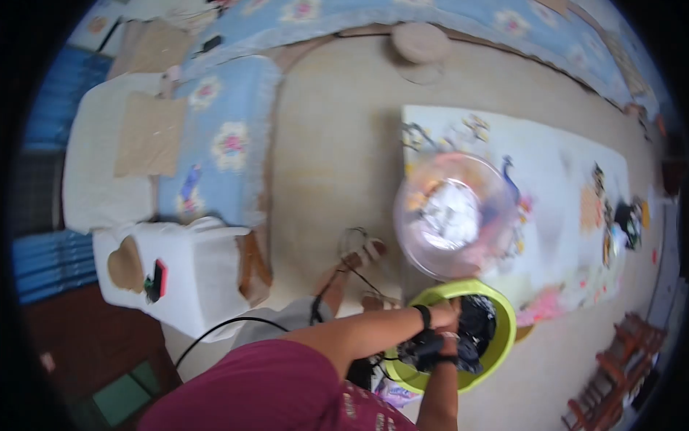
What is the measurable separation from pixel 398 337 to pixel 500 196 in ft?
1.89

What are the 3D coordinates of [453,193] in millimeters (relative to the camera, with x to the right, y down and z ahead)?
(313, -68, 591)

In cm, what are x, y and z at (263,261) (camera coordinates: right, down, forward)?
(-43.6, 23.9, 112.6)

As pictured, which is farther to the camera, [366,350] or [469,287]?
[469,287]

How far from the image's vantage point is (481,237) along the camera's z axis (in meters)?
0.62

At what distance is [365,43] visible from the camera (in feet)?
3.28

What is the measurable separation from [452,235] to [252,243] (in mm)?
873

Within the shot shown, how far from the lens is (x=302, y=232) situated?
117.3 centimetres

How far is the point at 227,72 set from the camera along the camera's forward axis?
789 millimetres

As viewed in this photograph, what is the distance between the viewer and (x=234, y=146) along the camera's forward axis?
0.80m

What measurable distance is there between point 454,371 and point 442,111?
0.74 m

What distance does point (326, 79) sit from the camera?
1045mm

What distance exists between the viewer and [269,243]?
1206mm

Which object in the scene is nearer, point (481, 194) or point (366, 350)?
point (366, 350)

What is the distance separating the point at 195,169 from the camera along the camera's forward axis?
811mm

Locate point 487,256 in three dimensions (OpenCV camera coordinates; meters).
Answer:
(0.467, 0.128, 0.616)

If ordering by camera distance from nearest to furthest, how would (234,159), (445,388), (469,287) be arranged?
1. (445,388)
2. (469,287)
3. (234,159)

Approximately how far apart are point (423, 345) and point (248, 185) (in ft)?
2.65

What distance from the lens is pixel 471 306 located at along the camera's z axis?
21.34 inches

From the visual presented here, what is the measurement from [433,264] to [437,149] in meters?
0.35

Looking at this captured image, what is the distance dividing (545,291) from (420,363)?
2.086 ft

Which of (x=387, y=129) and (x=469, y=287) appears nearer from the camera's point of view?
(x=469, y=287)

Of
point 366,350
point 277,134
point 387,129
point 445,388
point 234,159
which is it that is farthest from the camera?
point 277,134
